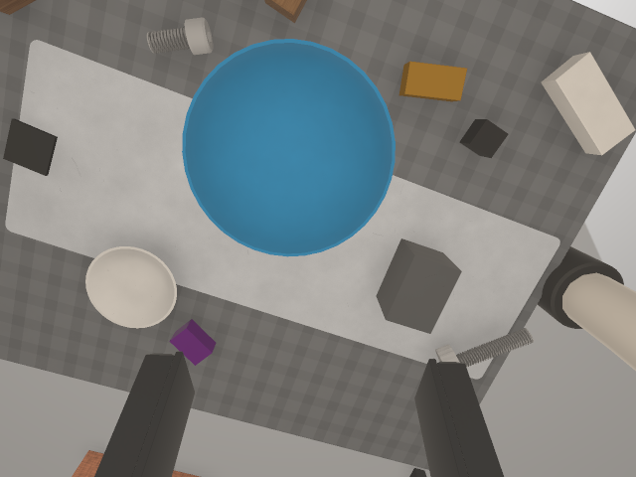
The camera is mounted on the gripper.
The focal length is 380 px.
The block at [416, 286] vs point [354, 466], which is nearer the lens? the block at [416, 286]
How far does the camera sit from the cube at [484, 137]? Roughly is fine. 0.40 m
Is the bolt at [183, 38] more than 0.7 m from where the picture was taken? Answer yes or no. no
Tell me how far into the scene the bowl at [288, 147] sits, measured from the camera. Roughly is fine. 0.42 m
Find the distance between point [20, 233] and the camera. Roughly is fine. 0.44 m
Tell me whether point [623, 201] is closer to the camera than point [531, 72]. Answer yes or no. no
